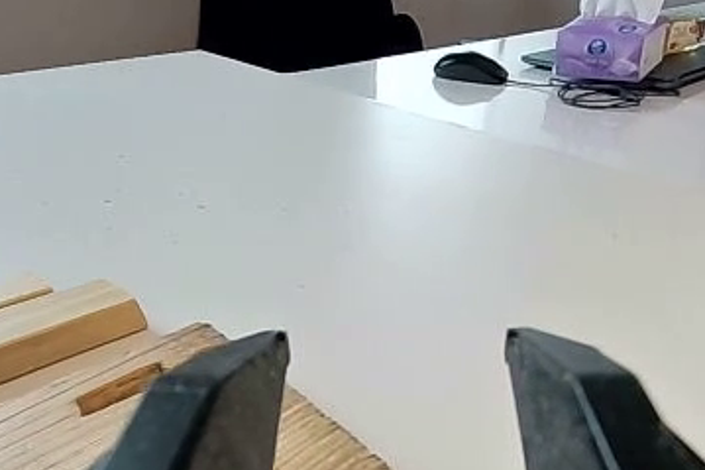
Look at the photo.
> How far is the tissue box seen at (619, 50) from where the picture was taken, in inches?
The depth is 29.3 inches.
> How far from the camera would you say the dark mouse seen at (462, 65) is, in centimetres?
It's 79.6 centimetres away.
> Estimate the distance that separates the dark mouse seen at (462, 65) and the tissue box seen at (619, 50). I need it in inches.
Close to 7.8 inches.
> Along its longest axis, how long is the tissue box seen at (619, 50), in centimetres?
It comes to about 13.7 centimetres.
